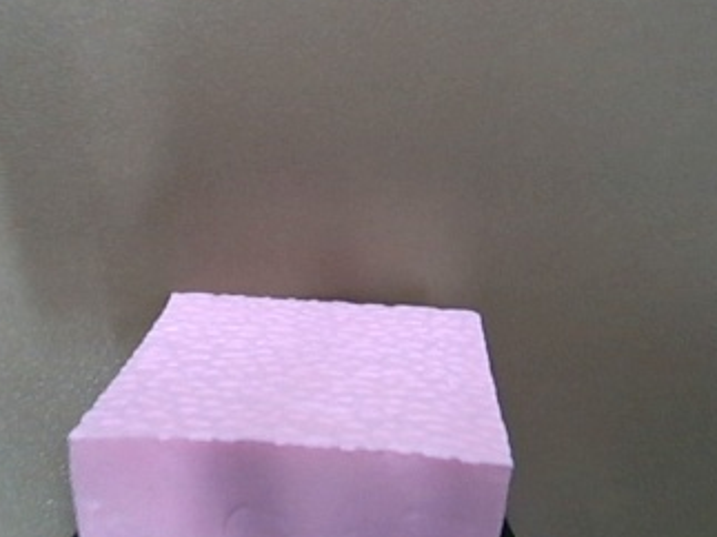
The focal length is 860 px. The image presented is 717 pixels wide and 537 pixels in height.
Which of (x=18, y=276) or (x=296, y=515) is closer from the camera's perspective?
(x=296, y=515)

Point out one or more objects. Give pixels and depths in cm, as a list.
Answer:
- pink cube [289, 491]: 11.8 cm

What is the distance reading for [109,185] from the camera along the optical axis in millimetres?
161

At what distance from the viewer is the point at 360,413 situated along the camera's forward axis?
12.6 centimetres

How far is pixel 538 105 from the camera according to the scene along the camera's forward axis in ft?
0.539

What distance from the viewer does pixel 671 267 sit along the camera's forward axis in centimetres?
17.8

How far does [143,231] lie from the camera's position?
0.541ft

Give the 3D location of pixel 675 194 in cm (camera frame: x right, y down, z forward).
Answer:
(6.4, -1.5, 17.3)

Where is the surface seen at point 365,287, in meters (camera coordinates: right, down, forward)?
(0.001, 0.003, 0.173)

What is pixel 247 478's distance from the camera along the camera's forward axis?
118 mm

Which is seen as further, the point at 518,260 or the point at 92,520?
the point at 518,260

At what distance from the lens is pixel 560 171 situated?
0.555 ft

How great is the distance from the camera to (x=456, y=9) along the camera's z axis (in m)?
0.157

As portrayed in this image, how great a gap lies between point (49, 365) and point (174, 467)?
0.066 m

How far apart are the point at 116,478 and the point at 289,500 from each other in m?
0.023

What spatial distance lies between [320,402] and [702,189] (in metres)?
0.095

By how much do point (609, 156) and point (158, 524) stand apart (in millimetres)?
108
